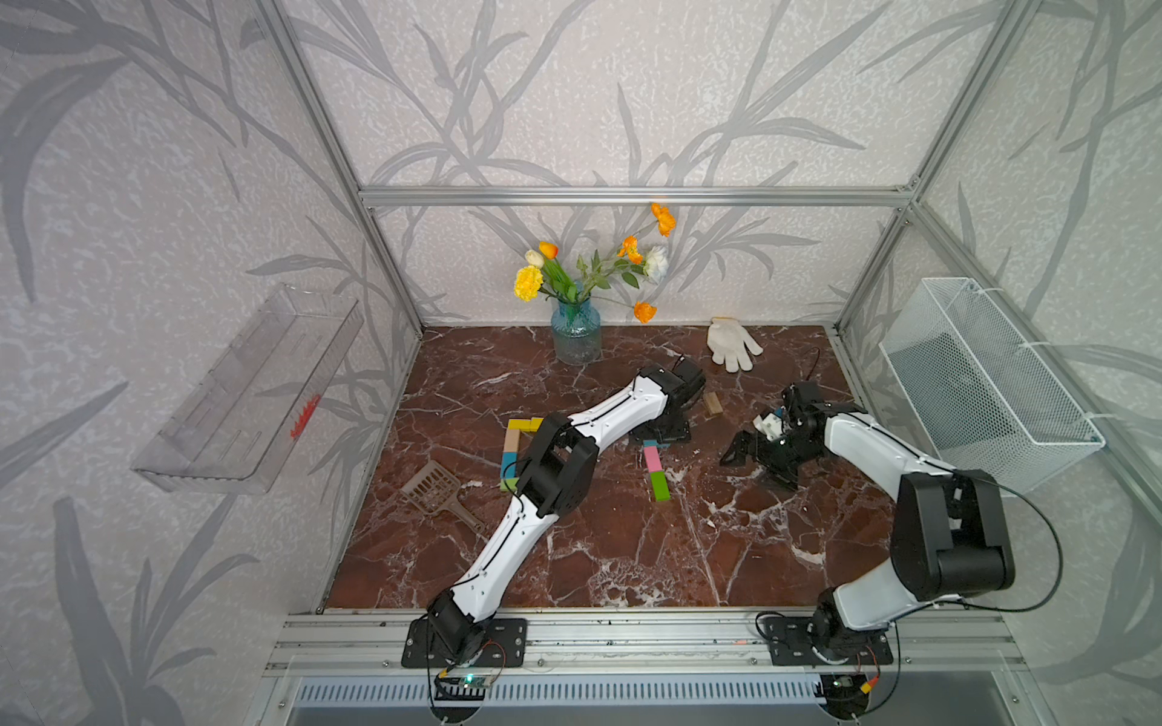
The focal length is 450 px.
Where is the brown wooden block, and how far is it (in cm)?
(713, 406), 105.1 cm
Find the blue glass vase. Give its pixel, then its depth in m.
(578, 321), 1.108 m
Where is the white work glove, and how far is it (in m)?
(729, 344), 1.186 m
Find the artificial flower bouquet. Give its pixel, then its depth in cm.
(547, 274), 101.6 cm
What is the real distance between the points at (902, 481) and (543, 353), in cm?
86.6
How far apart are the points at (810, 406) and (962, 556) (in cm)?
27.7
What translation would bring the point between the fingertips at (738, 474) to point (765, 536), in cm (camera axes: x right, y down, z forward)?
4.8, 11.8, -1.7
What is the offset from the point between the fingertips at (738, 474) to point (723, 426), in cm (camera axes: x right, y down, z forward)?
0.6, -7.4, 14.1
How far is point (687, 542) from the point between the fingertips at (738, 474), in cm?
16.7
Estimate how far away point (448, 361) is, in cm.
116.3
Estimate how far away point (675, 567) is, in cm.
83.4
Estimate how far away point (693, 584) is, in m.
0.817
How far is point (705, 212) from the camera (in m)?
1.021
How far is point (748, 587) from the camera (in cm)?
81.3
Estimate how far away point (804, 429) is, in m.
0.698
